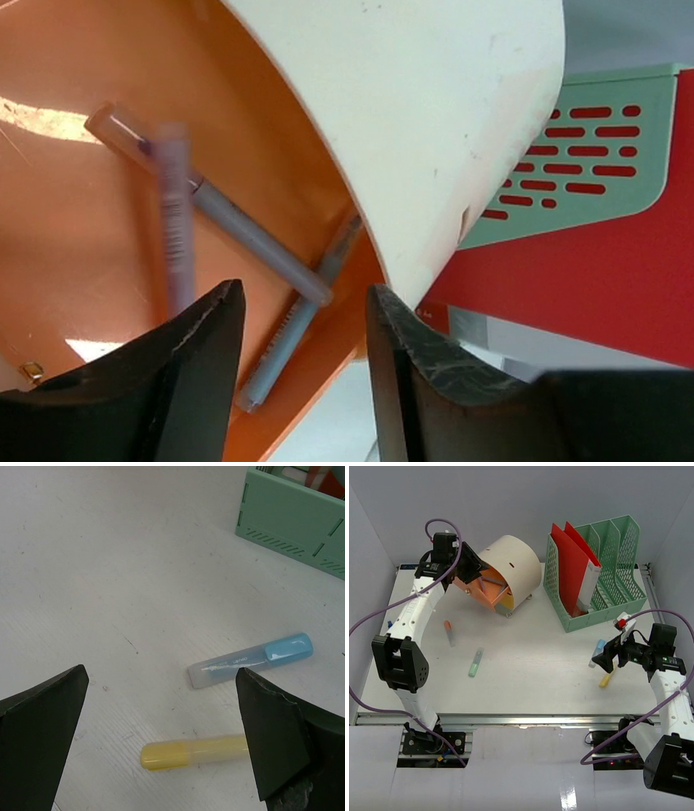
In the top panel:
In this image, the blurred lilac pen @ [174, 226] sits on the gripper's left.
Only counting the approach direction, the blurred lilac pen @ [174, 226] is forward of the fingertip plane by 1.3in.
